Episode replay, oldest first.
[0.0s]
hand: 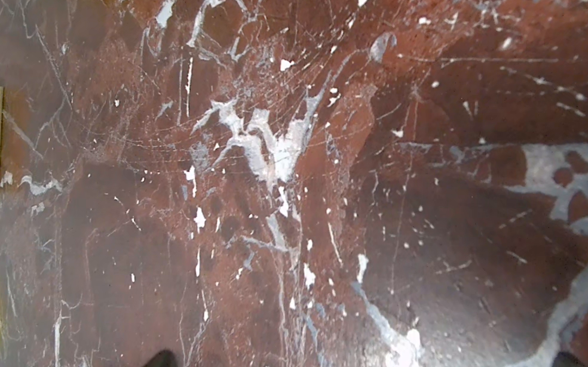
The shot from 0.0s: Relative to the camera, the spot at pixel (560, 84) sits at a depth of 4.0 inches.
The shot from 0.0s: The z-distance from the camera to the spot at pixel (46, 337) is 15.6 inches.
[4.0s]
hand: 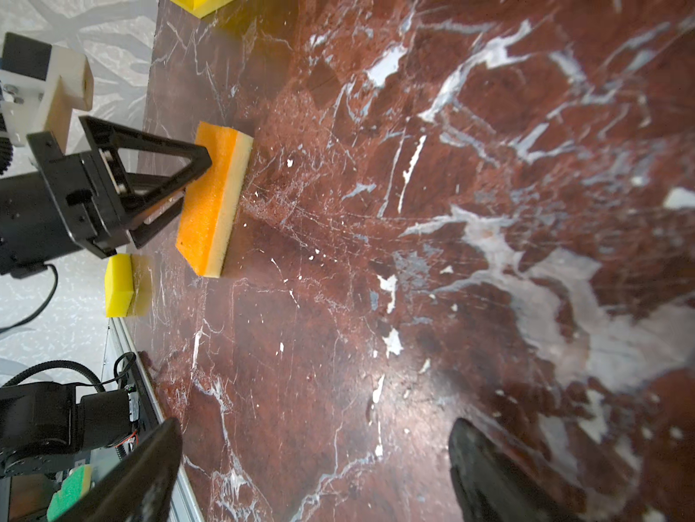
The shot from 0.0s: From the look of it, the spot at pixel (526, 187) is 4.3 inches from the camera.
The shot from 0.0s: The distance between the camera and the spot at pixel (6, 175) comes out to 19.7 inches.
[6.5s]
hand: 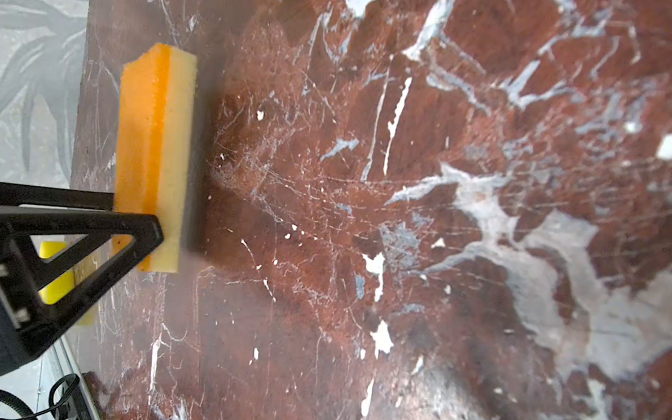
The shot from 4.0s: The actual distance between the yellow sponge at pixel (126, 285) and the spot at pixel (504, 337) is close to 21.8 inches.
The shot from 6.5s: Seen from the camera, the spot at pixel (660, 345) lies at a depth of 3.0 inches.
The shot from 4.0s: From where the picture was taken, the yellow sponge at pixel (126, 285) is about 18.0 inches away.
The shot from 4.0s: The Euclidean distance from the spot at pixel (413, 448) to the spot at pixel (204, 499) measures 8.9 inches.
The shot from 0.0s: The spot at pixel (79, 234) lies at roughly 13.8 inches from the camera.
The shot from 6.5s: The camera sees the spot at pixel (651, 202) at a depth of 3.2 inches.
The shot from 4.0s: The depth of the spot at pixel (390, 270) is 5.5 inches.
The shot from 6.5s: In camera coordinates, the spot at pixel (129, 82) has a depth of 9.8 inches.
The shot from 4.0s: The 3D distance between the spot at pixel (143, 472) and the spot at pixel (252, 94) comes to 9.7 inches.
